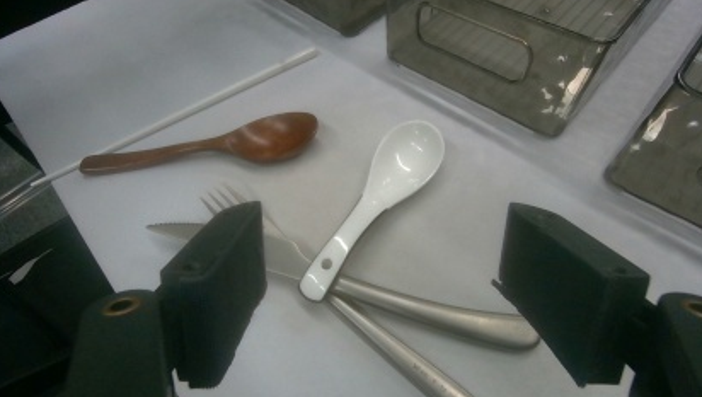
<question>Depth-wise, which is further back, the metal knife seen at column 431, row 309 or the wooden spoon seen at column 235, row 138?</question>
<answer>The wooden spoon.</answer>
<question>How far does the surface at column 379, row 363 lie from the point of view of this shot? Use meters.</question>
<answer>0.190 meters.</answer>
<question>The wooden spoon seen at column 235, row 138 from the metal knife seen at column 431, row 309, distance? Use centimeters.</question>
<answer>17.2 centimeters.</answer>
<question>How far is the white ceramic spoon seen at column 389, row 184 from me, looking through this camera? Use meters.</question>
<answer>0.231 meters.</answer>
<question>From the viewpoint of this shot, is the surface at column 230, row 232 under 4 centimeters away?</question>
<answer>Nope.</answer>
